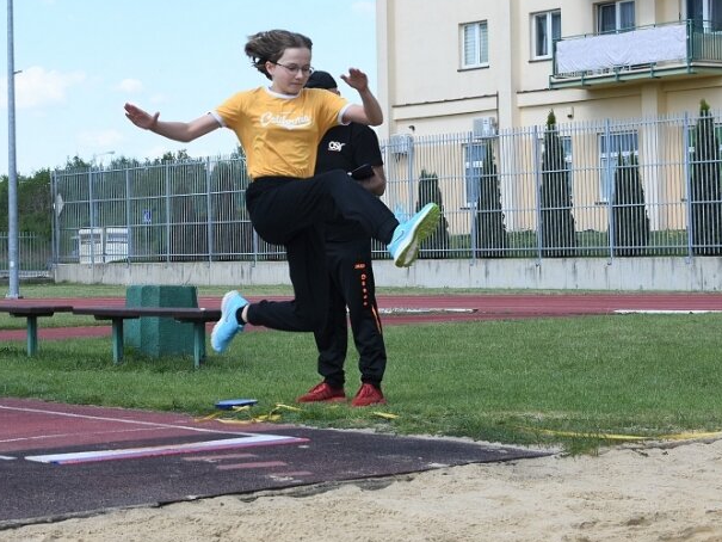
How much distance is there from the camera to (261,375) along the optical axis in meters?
11.4

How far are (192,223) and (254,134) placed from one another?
29.8 metres

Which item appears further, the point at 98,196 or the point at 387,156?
the point at 98,196

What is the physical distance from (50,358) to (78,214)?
97.6 feet

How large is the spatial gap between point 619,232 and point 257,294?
7.47m

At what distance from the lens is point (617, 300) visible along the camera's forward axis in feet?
80.4

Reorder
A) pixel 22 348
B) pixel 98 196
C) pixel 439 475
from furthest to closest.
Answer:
1. pixel 98 196
2. pixel 22 348
3. pixel 439 475

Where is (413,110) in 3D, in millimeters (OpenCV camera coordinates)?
(1632, -4987, 45075)

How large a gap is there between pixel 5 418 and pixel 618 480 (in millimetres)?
4354

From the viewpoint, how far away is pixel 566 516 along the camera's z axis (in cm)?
536

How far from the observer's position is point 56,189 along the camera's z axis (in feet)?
142

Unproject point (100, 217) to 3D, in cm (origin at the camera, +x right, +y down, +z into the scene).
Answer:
(-745, -152, 4169)

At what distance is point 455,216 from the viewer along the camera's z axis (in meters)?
31.7

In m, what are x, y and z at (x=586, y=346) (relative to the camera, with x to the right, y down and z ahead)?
(2.05, 0.69, 13.19)

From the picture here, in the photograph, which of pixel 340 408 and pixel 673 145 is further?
pixel 673 145

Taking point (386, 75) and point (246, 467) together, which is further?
point (386, 75)

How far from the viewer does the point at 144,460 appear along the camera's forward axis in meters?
6.81

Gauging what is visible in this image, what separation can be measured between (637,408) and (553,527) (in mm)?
3622

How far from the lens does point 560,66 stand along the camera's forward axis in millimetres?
39652

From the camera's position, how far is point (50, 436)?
7.97 m

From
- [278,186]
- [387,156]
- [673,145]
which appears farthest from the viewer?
[387,156]

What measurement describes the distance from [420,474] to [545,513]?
3.06ft

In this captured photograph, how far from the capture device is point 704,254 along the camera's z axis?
27671 mm
